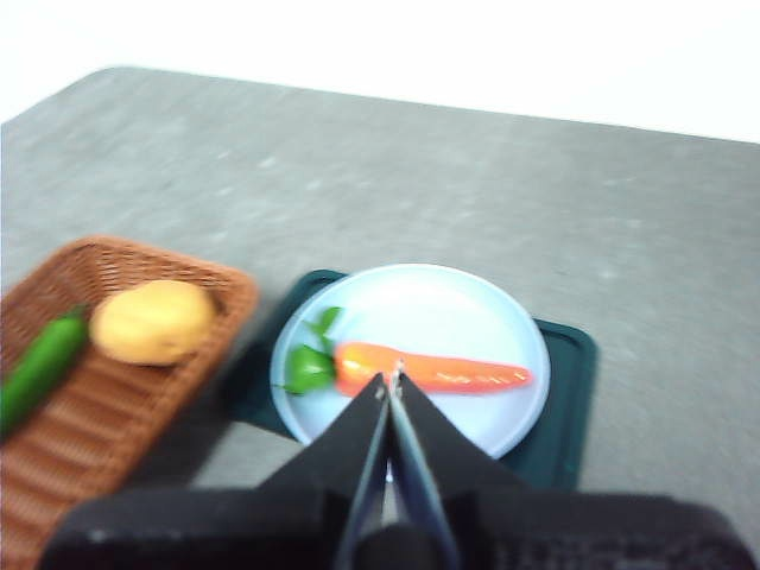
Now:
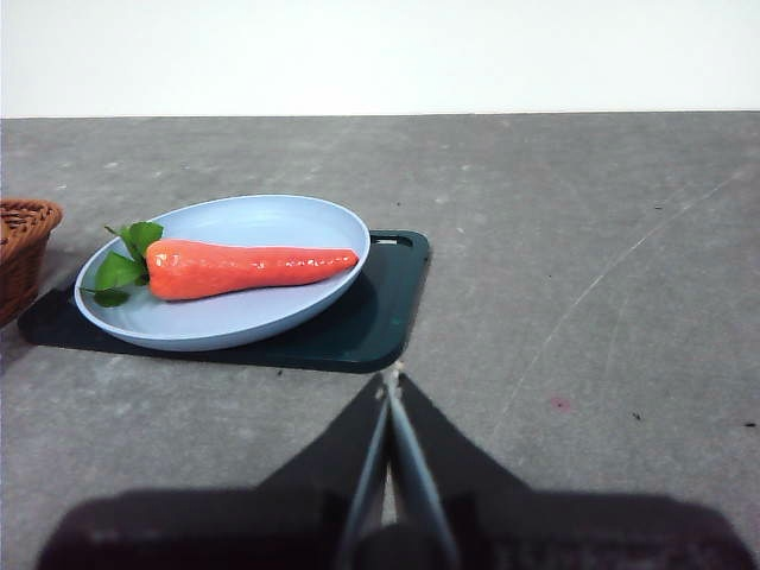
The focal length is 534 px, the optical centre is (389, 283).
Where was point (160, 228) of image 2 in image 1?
[341, 310]
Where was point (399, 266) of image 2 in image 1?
[567, 380]
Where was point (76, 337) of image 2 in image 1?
[269, 419]
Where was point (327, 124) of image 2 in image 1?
[477, 123]
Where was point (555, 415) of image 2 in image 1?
out of view
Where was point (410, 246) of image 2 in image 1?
[578, 350]
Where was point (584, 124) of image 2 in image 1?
out of view
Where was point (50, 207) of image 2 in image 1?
[247, 283]
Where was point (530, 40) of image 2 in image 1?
[729, 63]
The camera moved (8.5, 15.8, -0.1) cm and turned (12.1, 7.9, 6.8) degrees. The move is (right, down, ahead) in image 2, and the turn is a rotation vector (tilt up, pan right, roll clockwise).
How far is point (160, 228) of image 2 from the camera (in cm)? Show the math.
Match in image 1: (341, 310)
Lens distortion: small
Without the rotation = (341, 310) rotated by (-12.1, -7.9, -6.8) degrees = (273, 438)
Disparity in y = 438 - 228 = 210 px
Pixels from centre = 438 - 283 = 155 px
Depth = (focal length · move down - pixels from centre · move ahead) / disparity = (534 · 15.8 - 155 · (-0.1)) / 210 = (8437.2 - (-15.5)) / 210 = 8452.7 / 210 = 40.3 cm
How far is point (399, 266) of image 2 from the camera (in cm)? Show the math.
Match in image 1: (567, 380)
Lens distortion: small
Without the rotation = (567, 380) rotated by (-12.1, -7.9, -6.8) degrees = (513, 478)
Disparity in y = 478 - 266 = 212 px
Pixels from centre = 478 - 283 = 195 px
Depth = (focal length · move down - pixels from centre · move ahead) / disparity = (534 · 15.8 - 195 · (-0.1)) / 212 = (8437.2 - (-19.5)) / 212 = 8456.7 / 212 = 39.9 cm
